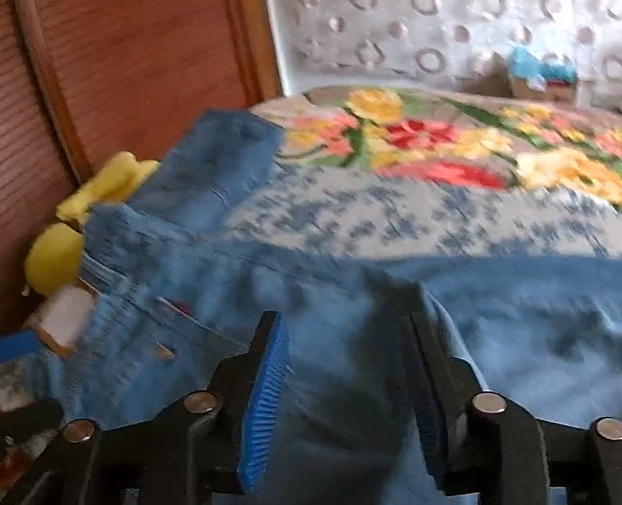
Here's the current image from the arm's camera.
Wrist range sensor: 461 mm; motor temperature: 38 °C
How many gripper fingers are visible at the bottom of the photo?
Two fingers
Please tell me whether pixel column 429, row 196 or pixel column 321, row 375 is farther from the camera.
pixel column 429, row 196
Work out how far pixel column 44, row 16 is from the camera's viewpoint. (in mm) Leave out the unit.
675
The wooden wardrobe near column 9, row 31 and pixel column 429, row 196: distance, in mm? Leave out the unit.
897
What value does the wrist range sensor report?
The wrist range sensor reports 461 mm.
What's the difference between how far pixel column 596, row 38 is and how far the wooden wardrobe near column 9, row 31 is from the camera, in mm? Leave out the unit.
753
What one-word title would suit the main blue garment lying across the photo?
Jeans
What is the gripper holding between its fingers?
Nothing; it is open
